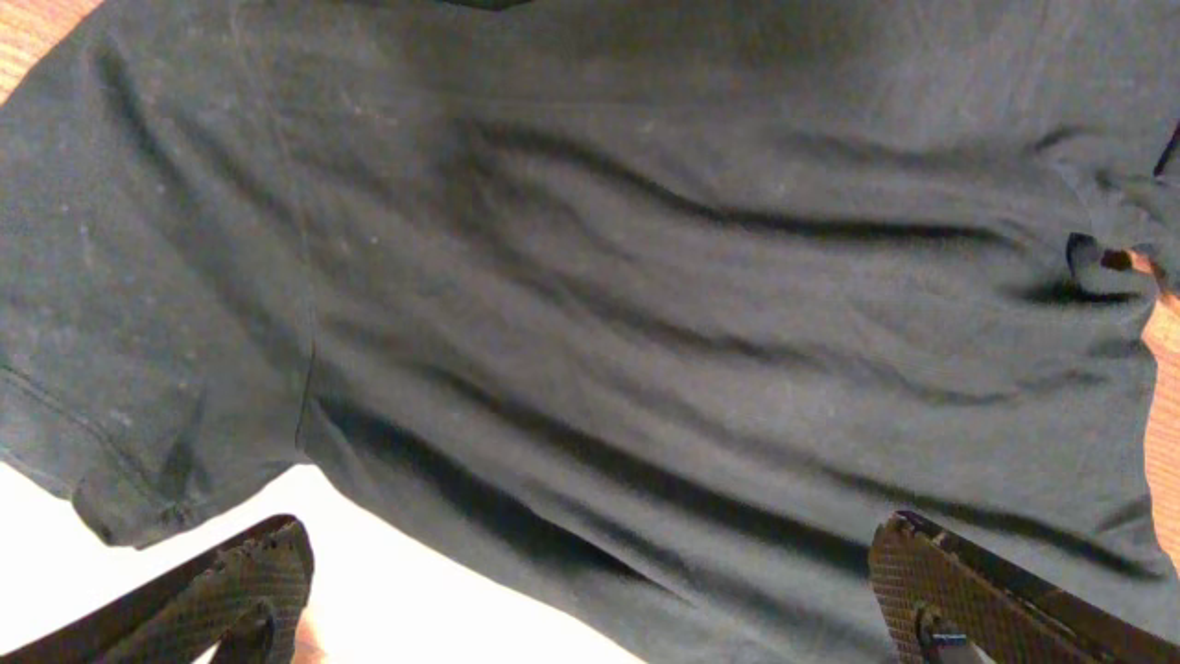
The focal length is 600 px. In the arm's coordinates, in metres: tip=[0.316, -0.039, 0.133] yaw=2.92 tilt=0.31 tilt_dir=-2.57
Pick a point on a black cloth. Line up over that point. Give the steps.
Black cloth: at (633, 270)
Going straight down, the gripper lands at: (511, 333)
Gap right in the image ≈ 0.048 m
Gap up in the image ≈ 0.024 m
Image right, in the arm's axes = (cos(yaw), sin(yaw)) = (cos(2.92), sin(2.92)) = (-0.976, 0.220)
Image up, in the arm's axes = (-sin(yaw), cos(yaw)) = (-0.220, -0.976)
Move = gap right × image right + gap up × image up = 0.048 × (-0.976, 0.220) + 0.024 × (-0.220, -0.976) = (-0.052, -0.013) m
New position = tip + move = (0.316, -0.039) + (-0.052, -0.013) = (0.264, -0.052) m
Length of the move = √((-0.052)² + (-0.013)²) = 0.054 m
Lined up before moving (within 0.02 m)? 0.054 ≥ 0.02, so no
